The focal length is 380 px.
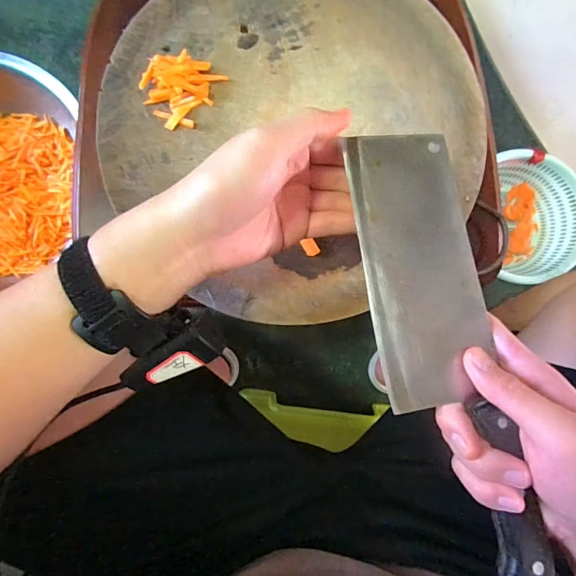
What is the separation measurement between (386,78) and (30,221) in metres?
0.546

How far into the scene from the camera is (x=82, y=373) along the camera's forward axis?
0.258 metres

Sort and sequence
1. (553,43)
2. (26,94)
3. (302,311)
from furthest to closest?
(553,43) > (26,94) > (302,311)

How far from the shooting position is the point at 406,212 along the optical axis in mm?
253

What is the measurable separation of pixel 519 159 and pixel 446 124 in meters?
0.521

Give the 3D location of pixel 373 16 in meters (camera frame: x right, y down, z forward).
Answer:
(0.079, -0.249, 0.337)

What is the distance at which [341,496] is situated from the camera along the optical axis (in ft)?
1.322

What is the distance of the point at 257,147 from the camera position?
20.7cm

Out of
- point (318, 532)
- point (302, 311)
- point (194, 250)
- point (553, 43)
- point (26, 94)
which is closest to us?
point (194, 250)

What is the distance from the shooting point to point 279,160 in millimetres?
217

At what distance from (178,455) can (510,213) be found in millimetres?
770

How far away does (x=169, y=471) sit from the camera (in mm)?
366

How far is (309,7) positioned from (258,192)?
9.62 inches

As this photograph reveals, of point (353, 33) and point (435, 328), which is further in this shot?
point (353, 33)

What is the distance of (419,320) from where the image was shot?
24.2cm

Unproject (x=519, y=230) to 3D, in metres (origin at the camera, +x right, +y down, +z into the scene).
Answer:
(0.493, -0.124, 0.791)

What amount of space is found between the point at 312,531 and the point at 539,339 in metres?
0.299

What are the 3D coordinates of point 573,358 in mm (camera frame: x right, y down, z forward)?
(274, 67, 359)

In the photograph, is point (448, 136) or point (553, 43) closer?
point (448, 136)

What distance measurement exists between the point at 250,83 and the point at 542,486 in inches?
14.41

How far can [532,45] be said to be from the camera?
0.978 m

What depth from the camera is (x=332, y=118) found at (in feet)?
0.740
